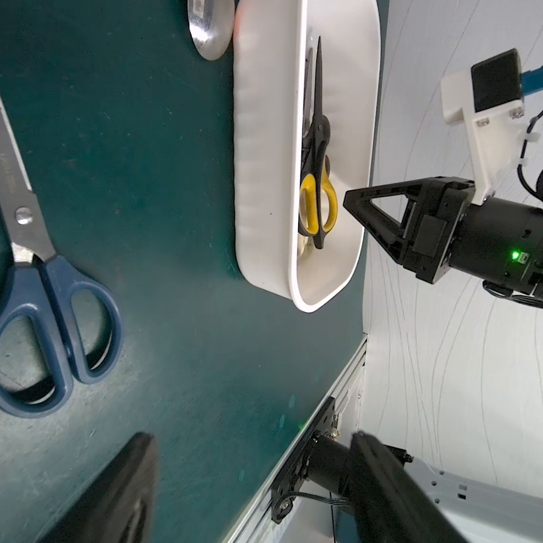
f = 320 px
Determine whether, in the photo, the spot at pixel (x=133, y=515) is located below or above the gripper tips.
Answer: below
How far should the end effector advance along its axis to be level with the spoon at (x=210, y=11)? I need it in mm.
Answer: approx. 185 millimetres
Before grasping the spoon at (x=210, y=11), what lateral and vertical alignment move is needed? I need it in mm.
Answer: left: 28 millimetres and up: 133 millimetres
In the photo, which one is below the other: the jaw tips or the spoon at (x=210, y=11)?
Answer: the jaw tips
